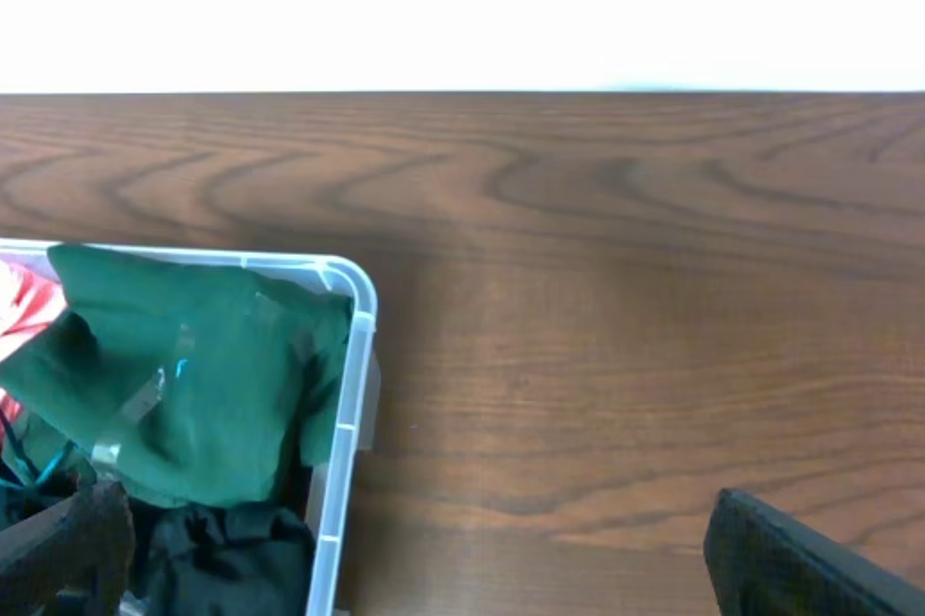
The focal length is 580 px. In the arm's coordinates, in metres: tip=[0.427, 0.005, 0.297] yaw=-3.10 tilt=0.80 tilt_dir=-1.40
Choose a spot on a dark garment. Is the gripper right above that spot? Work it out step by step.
Dark garment: at (219, 581)
Where the gripper would land: (480, 539)
Gap right in the picture ≈ -0.114 m
Gap up in the picture ≈ -0.019 m
Picture right, in the arm's axes = (cos(yaw), sin(yaw)) = (cos(-3.10), sin(-3.10)) = (-0.999, -0.042)
Picture up, in the arm's axes = (-sin(yaw), cos(yaw)) = (0.042, -0.999)
Move = gap right · picture right + gap up · picture up = -0.114 · (-0.999, -0.042) + (-0.019) · (0.042, -0.999) = (0.113, 0.024) m
Target = tip + move = (0.427, 0.005) + (0.113, 0.024) = (0.540, 0.029) m
Length of the move = √(0.113² + 0.024²) = 0.116 m
Lined up (within 0.02 m)? 0.116 ≥ 0.02, so no
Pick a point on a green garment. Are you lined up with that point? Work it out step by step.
Green garment: at (179, 373)
Where the gripper would land: (480, 539)
Gap right in the picture ≈ -0.146 m
Gap up in the picture ≈ 0.078 m
Picture right, in the arm's axes = (cos(yaw), sin(yaw)) = (cos(-3.10), sin(-3.10)) = (-0.999, -0.042)
Picture up, in the arm's axes = (-sin(yaw), cos(yaw)) = (0.042, -0.999)
Move = gap right · picture right + gap up · picture up = -0.146 · (-0.999, -0.042) + 0.078 · (0.042, -0.999) = (0.149, -0.072) m
Target = tip + move = (0.427, 0.005) + (0.149, -0.072) = (0.576, -0.067) m
Length of the move = √(0.149² + (-0.072)²) = 0.165 m
Lined up (within 0.02 m)? 0.165 ≥ 0.02, so no
